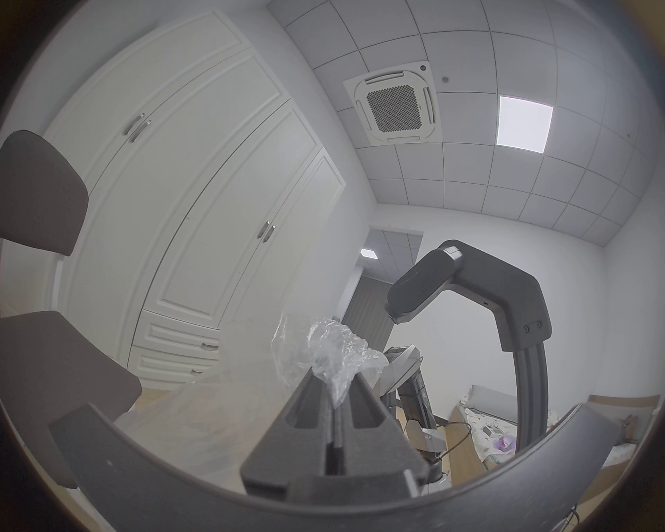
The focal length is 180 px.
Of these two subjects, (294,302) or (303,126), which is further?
(294,302)

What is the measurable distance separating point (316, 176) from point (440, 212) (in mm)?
2292

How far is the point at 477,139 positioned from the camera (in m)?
1.294

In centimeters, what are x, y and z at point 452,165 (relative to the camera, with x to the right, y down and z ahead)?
(148.9, -125.3, 177.8)

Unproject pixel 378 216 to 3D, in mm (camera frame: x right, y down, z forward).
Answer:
(820, -888, 3077)

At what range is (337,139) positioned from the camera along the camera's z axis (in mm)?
1941

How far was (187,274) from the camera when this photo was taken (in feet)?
2.218

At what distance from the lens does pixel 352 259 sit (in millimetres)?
2859

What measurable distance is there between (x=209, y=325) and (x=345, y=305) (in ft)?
20.476

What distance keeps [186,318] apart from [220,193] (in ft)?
2.002

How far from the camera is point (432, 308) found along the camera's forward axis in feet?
6.805

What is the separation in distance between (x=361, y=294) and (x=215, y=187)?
6.698 m

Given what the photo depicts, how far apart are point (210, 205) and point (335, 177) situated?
3.091ft

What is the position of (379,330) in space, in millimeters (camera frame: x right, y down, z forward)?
(1681, 2258, 6037)

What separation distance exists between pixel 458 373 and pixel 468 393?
26.9 cm

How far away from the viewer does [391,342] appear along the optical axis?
212.9cm

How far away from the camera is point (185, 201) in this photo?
59.6 cm

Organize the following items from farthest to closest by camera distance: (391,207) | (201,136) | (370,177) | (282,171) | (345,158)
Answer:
1. (391,207)
2. (370,177)
3. (345,158)
4. (282,171)
5. (201,136)

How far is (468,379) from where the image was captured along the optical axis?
152.7 centimetres

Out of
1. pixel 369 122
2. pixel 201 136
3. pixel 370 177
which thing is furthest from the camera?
pixel 370 177

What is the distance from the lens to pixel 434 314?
6.709 feet

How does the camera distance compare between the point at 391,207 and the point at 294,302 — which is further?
the point at 391,207

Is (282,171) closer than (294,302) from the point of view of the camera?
Yes
